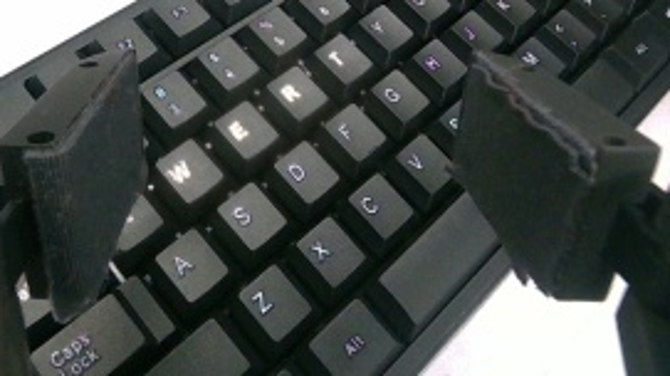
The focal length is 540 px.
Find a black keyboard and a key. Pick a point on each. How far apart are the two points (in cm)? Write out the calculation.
Black keyboard: pixel (310, 260), depth ≈ 13.1 cm
Key: pixel (456, 243), depth ≈ 14.0 cm
Difference in the image plane ≈ 3.9 cm
Depth difference = 14.0 - 13.1 = 0.9 cm
Straight-line distance = sqrt(difference in the image plane^2 + depth difference^2) = sqrt(3.9^2 + 0.9^2) = 4.0 cm
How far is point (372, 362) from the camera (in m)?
0.124
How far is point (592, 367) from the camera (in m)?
0.148
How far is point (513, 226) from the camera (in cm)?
9.0
